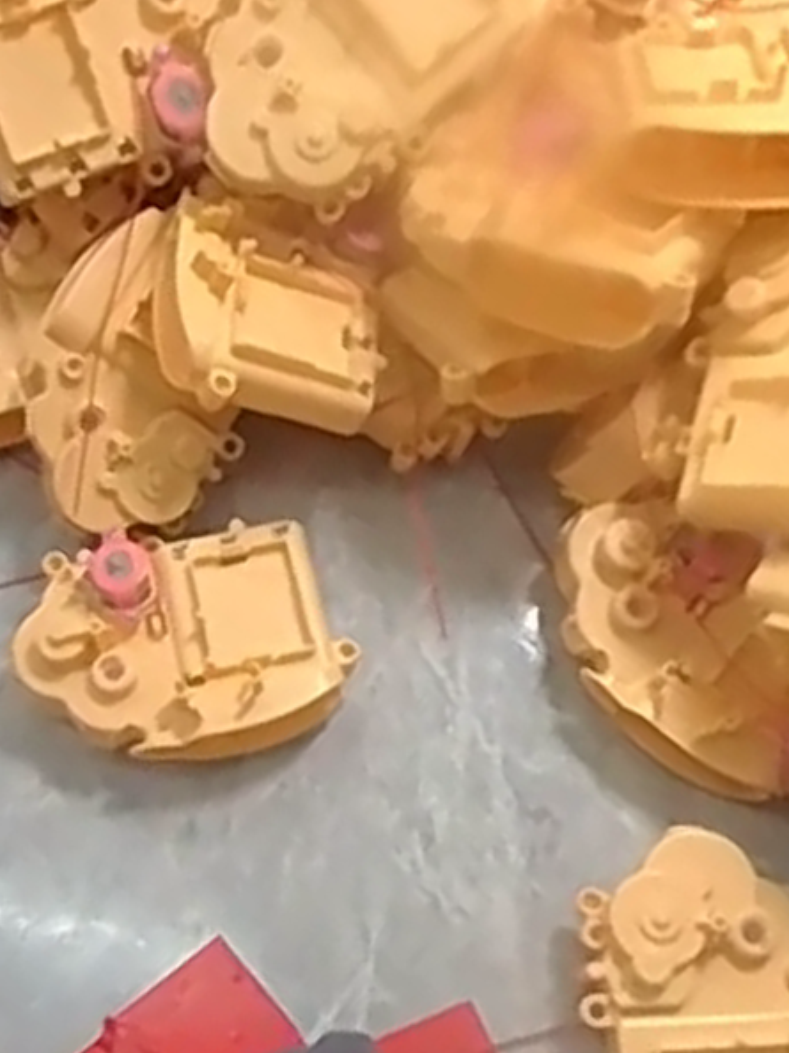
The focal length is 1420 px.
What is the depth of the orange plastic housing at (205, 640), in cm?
45.1
